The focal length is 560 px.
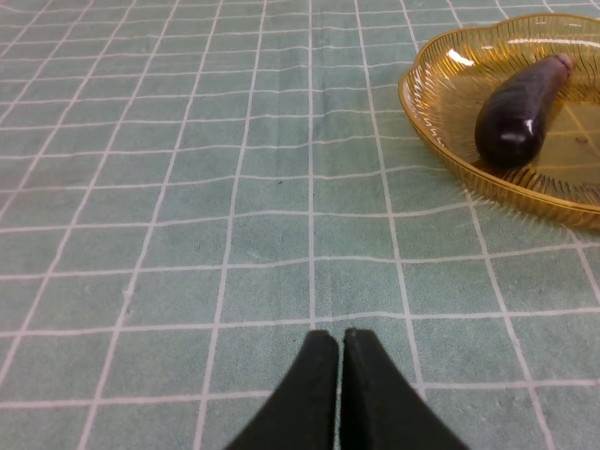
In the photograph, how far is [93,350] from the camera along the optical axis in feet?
0.885

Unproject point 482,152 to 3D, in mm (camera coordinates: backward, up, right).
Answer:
(-338, 44, 111)

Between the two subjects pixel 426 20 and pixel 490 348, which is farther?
pixel 426 20

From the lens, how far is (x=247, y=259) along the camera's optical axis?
0.309 metres

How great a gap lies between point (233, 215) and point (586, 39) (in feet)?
0.964

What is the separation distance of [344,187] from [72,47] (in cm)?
32.5

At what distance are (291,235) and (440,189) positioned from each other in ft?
0.317

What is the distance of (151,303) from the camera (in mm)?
290

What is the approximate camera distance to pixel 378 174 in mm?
359

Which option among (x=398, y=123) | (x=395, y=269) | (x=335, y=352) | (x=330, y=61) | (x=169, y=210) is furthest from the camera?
(x=330, y=61)

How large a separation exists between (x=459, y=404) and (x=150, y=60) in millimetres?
397

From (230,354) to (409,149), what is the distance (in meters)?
0.190

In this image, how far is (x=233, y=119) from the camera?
1.378ft

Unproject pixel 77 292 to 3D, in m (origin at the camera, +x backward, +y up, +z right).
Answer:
(-0.298, -0.035, -0.114)

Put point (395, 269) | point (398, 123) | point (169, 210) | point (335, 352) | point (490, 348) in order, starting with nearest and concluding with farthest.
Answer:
point (335, 352), point (490, 348), point (395, 269), point (169, 210), point (398, 123)

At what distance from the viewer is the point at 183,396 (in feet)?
0.815

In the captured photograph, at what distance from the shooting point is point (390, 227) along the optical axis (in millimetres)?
322

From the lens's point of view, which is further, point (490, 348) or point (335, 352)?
point (490, 348)

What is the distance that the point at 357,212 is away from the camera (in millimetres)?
332

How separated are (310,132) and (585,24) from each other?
0.725 feet

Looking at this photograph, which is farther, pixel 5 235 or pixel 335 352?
pixel 5 235

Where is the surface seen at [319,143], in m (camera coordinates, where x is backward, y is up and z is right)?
(-0.391, 0.056, 0.014)

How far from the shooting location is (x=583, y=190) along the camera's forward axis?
0.329m
